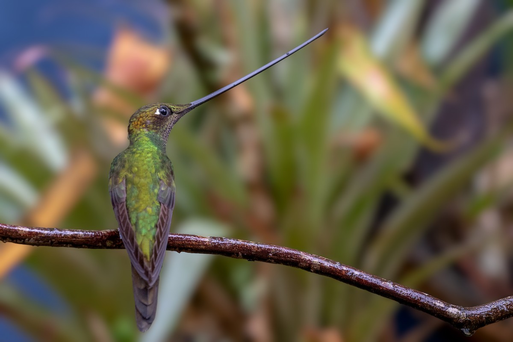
Determine the physical width of the hummingbird. No need to be exact. -> ~36 mm
Let me know the depth of the hummingbird. No need to be exact. -> ~457 mm
